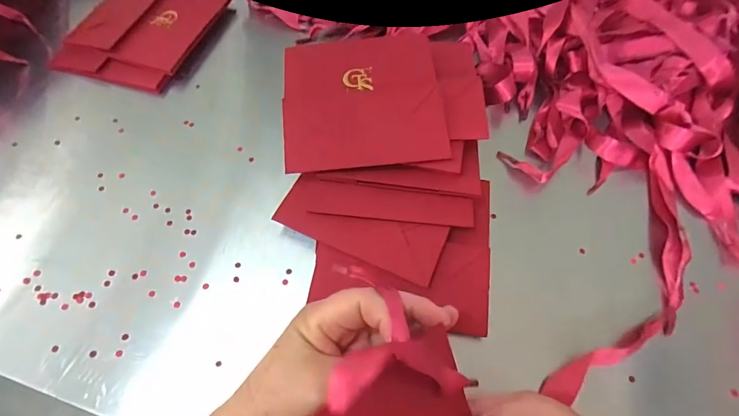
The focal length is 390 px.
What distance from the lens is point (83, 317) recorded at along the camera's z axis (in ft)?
1.020

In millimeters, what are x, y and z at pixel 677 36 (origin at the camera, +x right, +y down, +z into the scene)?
(311, -173, 394)

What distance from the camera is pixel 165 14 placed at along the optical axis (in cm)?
45.3

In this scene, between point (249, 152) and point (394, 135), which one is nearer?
point (394, 135)

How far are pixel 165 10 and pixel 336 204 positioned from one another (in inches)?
13.31

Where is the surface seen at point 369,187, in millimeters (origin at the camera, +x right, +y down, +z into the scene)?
(0, -18, 332)

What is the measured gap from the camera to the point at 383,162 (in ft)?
1.106

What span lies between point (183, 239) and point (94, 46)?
0.256 metres

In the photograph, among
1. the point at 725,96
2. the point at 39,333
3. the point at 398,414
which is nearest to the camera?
the point at 398,414

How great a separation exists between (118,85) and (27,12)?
0.163m

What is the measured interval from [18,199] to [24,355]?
0.489 ft

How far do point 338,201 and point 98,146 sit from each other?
255 mm

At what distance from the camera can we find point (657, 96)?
35.8cm

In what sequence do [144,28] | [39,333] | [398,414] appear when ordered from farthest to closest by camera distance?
[144,28]
[39,333]
[398,414]

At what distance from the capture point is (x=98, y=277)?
0.326 m

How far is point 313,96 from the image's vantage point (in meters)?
0.354

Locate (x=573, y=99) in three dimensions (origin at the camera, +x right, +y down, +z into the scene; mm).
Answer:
(183, -98, 350)

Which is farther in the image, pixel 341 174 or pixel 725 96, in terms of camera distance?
pixel 725 96

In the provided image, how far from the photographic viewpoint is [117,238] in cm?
33.9

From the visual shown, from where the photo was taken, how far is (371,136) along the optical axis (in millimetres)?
344

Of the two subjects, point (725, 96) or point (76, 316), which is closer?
point (76, 316)

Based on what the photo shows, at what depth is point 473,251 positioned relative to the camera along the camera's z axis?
12.73 inches
